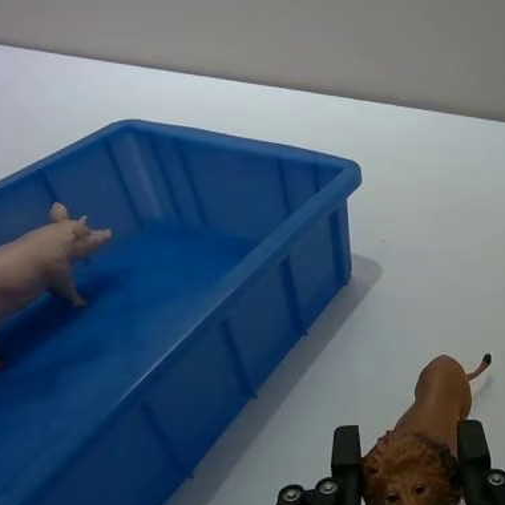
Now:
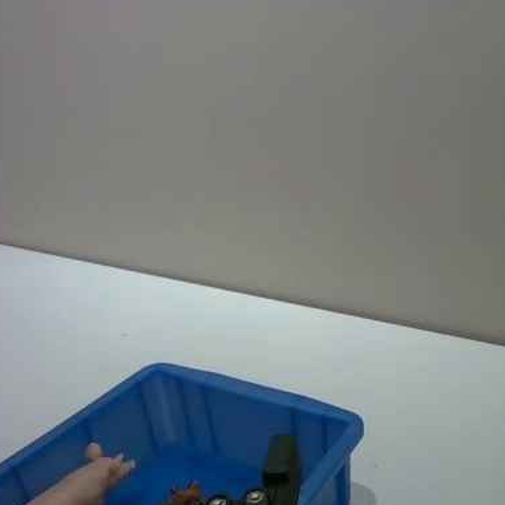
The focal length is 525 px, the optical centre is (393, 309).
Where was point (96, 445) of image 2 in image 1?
[61, 206]
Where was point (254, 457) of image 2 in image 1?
[245, 228]
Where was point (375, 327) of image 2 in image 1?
[391, 109]
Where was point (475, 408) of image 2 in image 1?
[502, 185]
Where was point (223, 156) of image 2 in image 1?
out of view
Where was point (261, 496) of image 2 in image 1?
on the gripper
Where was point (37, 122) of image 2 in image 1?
out of view
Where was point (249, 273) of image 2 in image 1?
[246, 54]
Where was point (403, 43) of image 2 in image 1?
out of view
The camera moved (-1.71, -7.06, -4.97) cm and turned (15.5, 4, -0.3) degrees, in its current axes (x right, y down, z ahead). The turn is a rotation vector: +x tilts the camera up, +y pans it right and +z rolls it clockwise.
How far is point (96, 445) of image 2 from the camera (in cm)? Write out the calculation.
Match in image 1: (61, 206)
Lens distortion: too large to triangulate
Depth ≈ 33.6 cm
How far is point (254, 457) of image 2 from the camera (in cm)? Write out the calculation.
Match in image 1: (245, 228)
Lens distortion: small
Corrected for the turn = (245, 228) rotated by (-15.5, -4, 0.3) degrees = (205, 370)
Shift in y = 370 − 457 = -87 px
Pixels from centre = 370 − 309 = 61 px
Depth = (focal length × move down − pixels from centre × move ahead) ÷ shift = (525 × (-7.06) − 61 × (-4.97)) ÷ (-87) = (-3706.5 − (-303.17)) ÷ (-87) = -3403.33 ÷ (-87) = 39.1 cm
